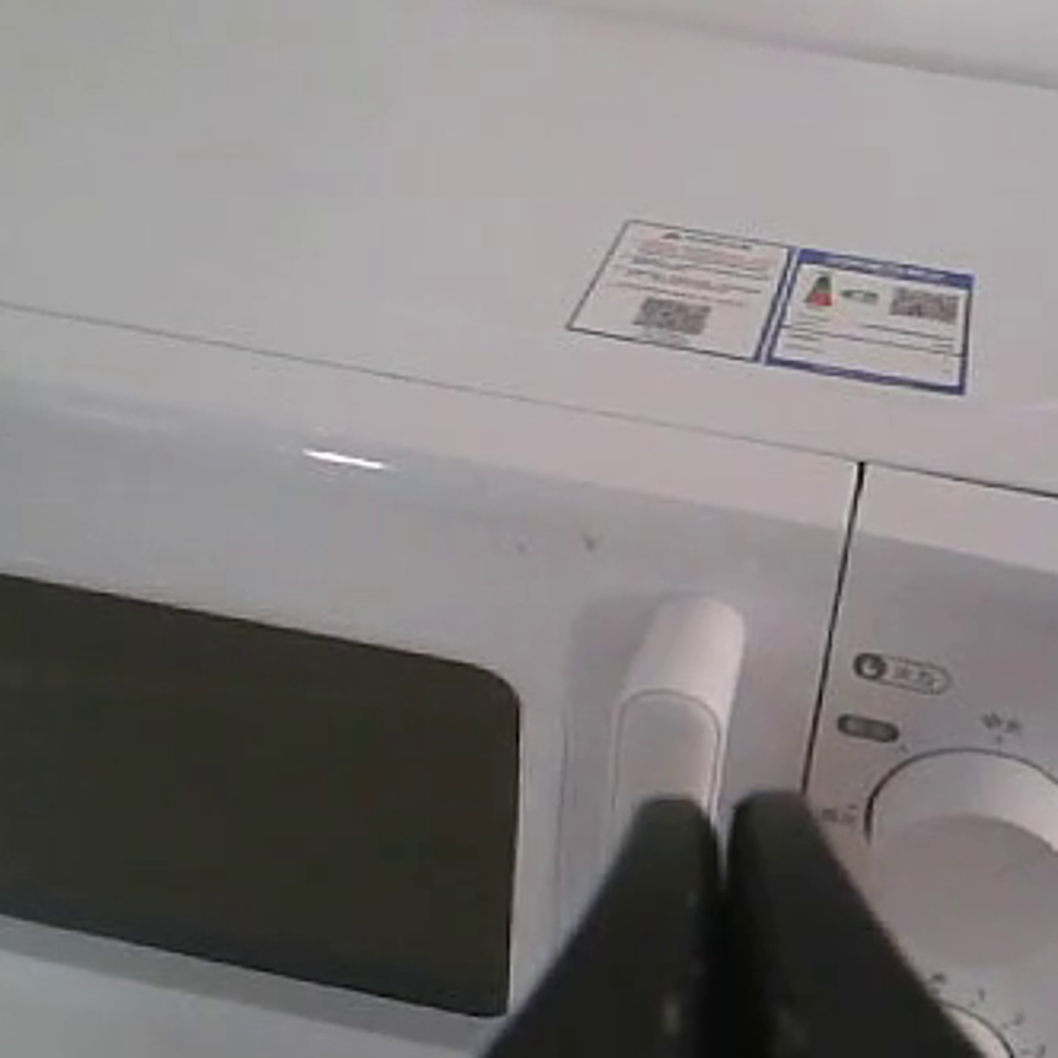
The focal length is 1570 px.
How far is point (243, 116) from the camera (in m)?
0.447
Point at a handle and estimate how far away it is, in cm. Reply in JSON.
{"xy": [673, 712], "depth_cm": 28.8}
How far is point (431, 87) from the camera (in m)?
0.481
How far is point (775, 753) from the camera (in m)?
0.328
